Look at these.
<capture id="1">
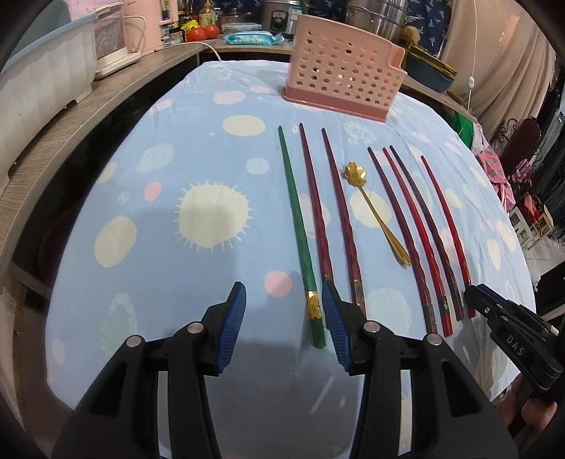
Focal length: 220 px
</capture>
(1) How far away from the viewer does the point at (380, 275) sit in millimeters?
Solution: roughly 161 millimeters
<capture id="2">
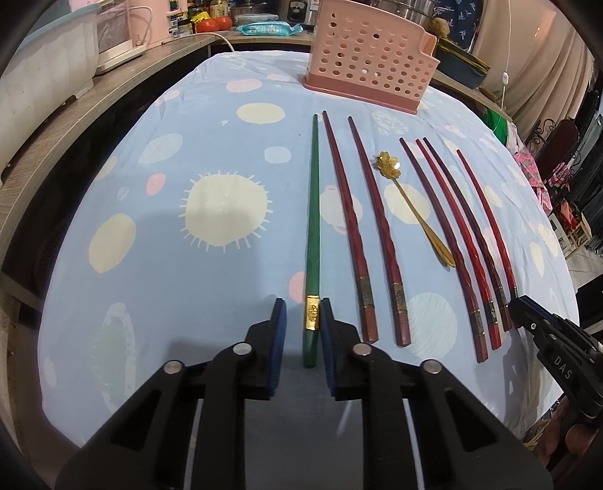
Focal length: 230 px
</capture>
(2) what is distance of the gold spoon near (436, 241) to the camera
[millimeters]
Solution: roughly 161 millimeters
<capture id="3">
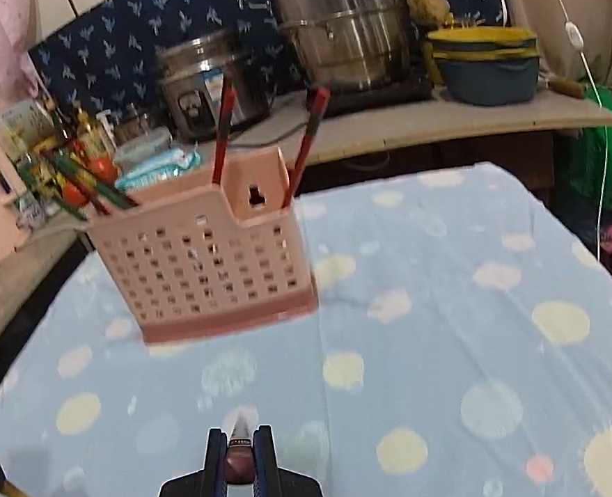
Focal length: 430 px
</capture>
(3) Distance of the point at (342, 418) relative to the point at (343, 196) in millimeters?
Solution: roughly 374 millimeters
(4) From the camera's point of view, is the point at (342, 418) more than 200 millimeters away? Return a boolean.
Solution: true
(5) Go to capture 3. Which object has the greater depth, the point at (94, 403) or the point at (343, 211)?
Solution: the point at (343, 211)
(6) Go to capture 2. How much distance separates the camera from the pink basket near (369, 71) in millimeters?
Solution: roughly 241 millimeters
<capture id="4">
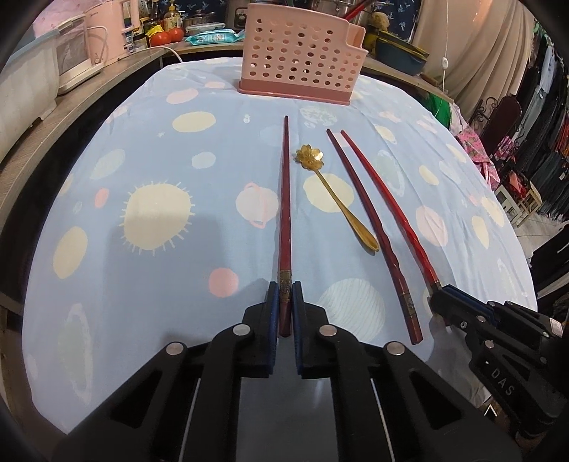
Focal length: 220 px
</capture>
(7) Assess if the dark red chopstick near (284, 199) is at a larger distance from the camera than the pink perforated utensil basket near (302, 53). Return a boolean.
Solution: false
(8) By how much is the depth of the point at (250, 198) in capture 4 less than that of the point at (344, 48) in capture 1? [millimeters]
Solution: 44 millimeters
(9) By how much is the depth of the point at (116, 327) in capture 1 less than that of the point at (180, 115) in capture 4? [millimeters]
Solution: 115 millimeters
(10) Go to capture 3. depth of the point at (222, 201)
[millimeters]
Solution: roughly 346 millimeters
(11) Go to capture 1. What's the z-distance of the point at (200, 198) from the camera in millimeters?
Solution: roughly 178 millimeters
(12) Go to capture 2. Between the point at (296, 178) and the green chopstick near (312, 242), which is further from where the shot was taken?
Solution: the point at (296, 178)
